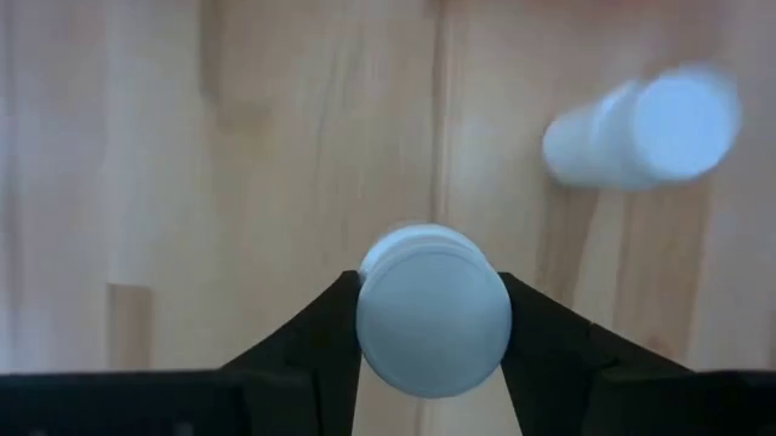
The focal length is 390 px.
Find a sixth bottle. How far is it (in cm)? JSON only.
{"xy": [433, 308], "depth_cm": 8.7}
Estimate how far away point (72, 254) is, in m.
0.213
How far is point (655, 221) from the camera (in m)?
0.212
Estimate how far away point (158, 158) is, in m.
0.211
